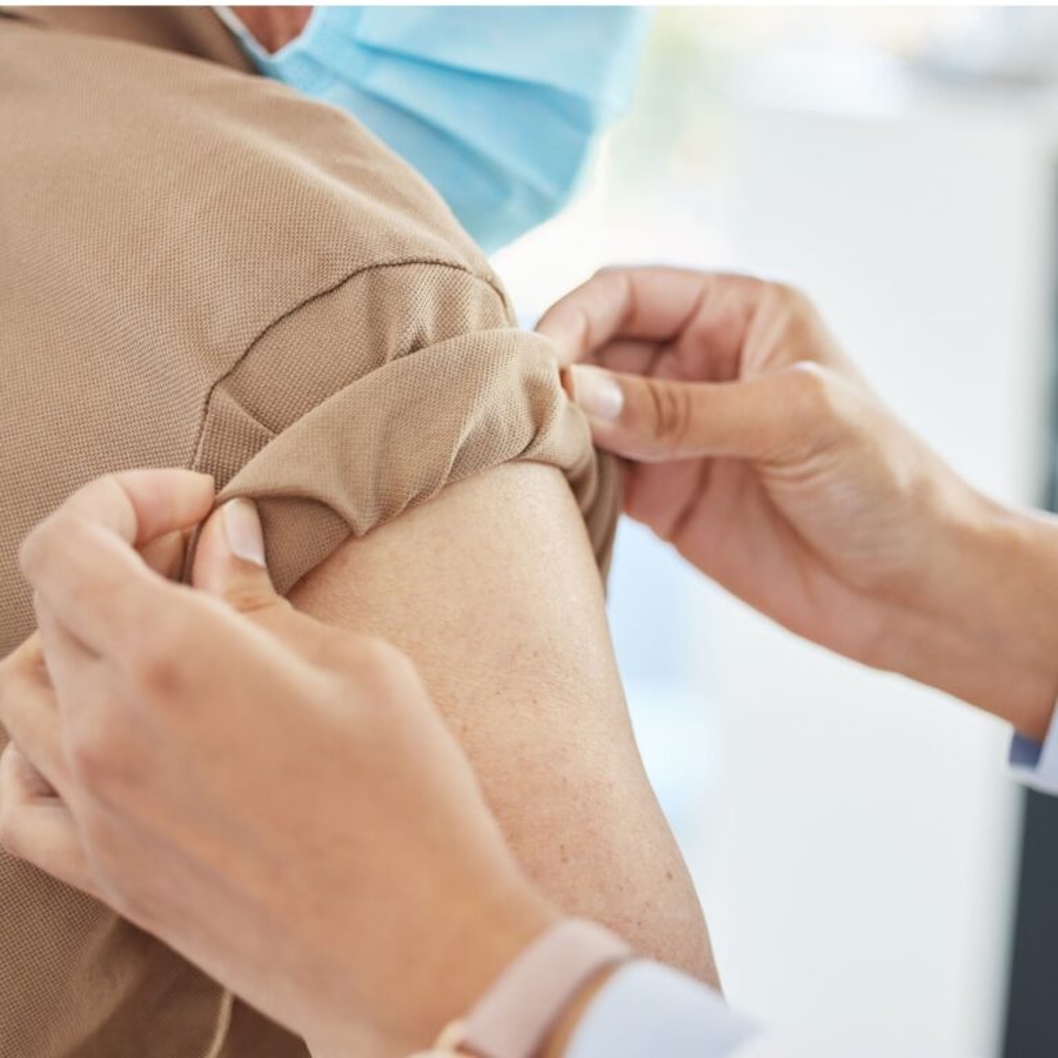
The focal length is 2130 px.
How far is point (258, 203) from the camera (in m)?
0.476
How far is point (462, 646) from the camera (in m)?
0.466
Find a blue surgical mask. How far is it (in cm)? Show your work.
Pixel: (474, 95)
Opposite edges: (251, 57), (615, 117)
Apparent size = √((615 − 251)² + (117 − 57)²) = 369 px
Physical size ≈ 10.5 cm
Distance from the camera = focal length × physical size / apparent size = 2130 × 10.5 / 369 = 60.6 cm
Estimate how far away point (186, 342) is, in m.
0.466
